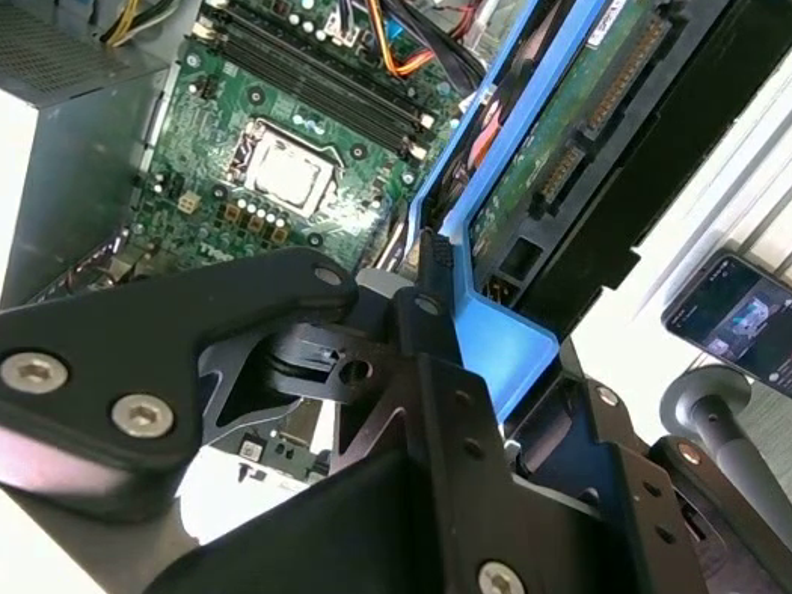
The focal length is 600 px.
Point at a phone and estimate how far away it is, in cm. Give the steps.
Pixel: (733, 311)
Edges: (737, 368), (787, 287)
Span in pixels = √((787 − 737)² + (368 − 287)²) = 95 px
Actual span ≈ 7.8 cm
Distance = focal length × actual span ÷ span in pixels = 600 × 7.8 ÷ 95 = 49.3 cm
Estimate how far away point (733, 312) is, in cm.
48.0
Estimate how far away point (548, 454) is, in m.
0.121
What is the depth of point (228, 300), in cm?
8.8
